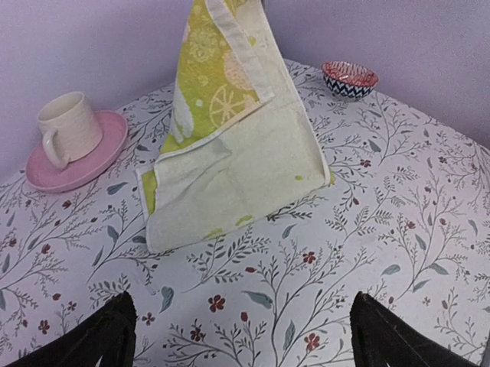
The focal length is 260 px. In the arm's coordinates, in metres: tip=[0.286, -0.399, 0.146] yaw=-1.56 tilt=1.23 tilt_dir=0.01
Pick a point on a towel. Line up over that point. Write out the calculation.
Towel: at (242, 183)
Where the gripper would land: (245, 352)
Error right in the picture ≈ -0.003 m
Error up in the picture ≈ 0.189 m
Picture right, in the arm's axes = (cos(yaw), sin(yaw)) = (cos(-1.56), sin(-1.56)) = (0.011, -1.000)
Picture up, in the arm's axes = (-sin(yaw), cos(yaw)) = (1.000, 0.011)
Move = error right * picture right + error up * picture up = -0.003 * (0.011, -1.000) + 0.189 * (1.000, 0.011) = (0.189, 0.005) m
Goal = tip + move = (0.286, -0.399) + (0.189, 0.005) = (0.475, -0.394) m
Length of the move = sqrt(0.189^2 + 0.005^2) = 0.189 m
Lined up already (within 0.02 m)? 0.189 >= 0.02, so no
